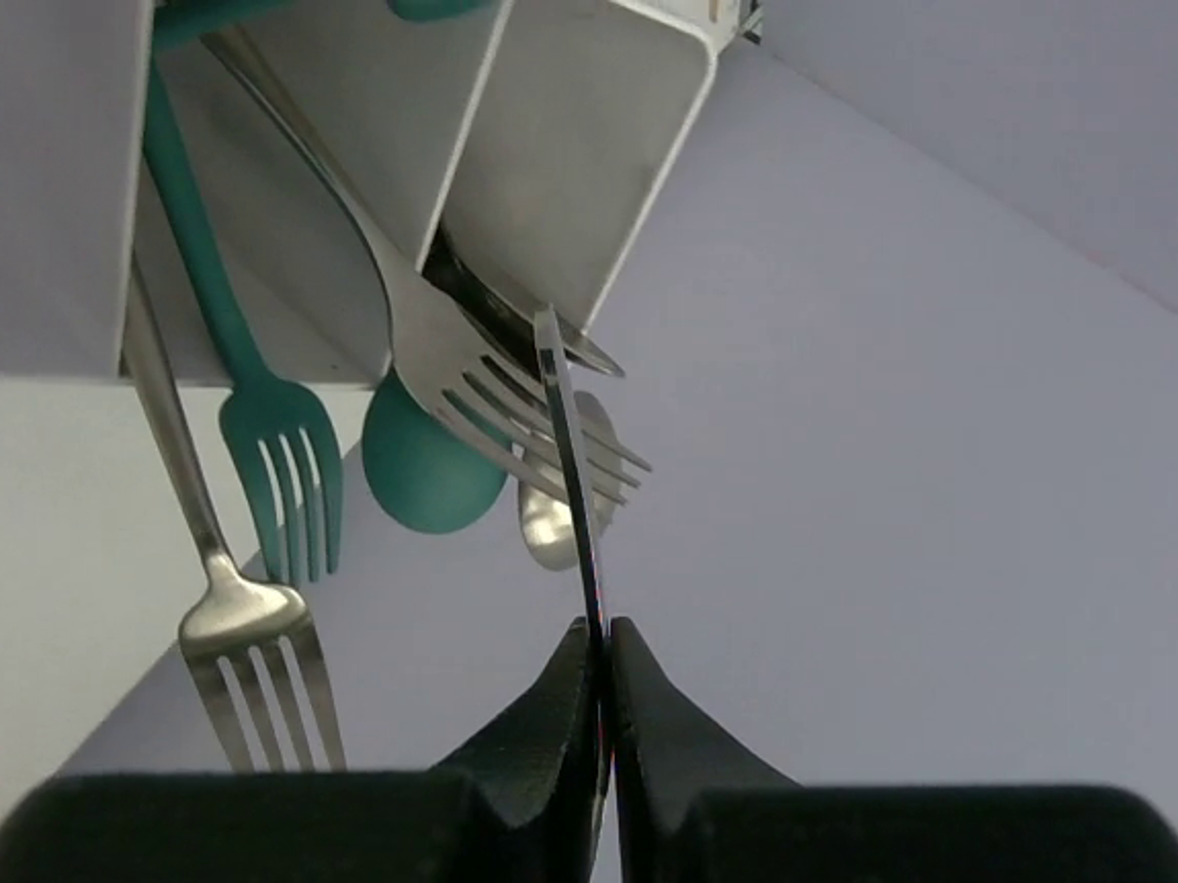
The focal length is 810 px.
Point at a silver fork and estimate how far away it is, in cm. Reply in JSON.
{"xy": [240, 615], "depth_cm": 16.7}
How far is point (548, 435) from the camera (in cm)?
19.6
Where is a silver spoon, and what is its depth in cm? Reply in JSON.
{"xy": [545, 517], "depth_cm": 22.4}
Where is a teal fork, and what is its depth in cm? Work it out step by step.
Position in the image: (273, 418)
Edge pixels: (163, 83), (321, 563)
Size in the image = sqrt((321 - 163)**2 + (563 - 83)**2) = 505 px
True size ~ 9.9 cm
Depth = focal length * true size / size in the image = 810 * 9.9 / 505 = 15.9 cm
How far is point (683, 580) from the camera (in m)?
0.47
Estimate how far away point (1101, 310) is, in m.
0.49
